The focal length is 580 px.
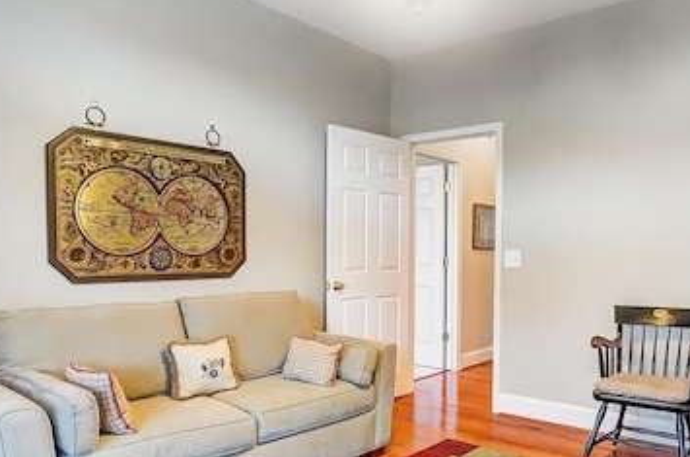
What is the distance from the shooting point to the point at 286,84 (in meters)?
4.05

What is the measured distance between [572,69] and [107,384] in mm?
3207

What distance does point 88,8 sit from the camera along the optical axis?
3190mm

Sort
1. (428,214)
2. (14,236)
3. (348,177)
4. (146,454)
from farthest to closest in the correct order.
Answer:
(428,214) → (348,177) → (14,236) → (146,454)

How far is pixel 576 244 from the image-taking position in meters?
3.61

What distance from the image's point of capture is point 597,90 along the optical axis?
3567 mm

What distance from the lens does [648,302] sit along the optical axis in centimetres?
324

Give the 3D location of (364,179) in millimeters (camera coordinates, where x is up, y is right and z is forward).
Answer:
(345, 166, 4306)

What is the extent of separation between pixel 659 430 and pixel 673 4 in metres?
2.54

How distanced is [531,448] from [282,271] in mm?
1960

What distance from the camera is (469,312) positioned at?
18.8 feet

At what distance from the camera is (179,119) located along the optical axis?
11.5ft

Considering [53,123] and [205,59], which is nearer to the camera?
[53,123]

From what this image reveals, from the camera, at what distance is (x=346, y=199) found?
165 inches

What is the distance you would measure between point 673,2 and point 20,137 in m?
3.53

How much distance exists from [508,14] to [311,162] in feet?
5.37

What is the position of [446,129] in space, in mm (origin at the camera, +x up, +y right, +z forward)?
(744, 786, 4387)

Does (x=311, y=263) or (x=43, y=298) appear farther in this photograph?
(x=311, y=263)

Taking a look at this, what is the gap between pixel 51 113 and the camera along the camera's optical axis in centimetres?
305

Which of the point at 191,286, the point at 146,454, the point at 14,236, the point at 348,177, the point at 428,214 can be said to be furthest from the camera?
the point at 428,214

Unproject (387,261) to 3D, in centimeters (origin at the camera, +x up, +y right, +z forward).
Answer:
(-26, 35, 444)

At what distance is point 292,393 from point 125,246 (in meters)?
1.18

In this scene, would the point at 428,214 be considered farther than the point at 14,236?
Yes
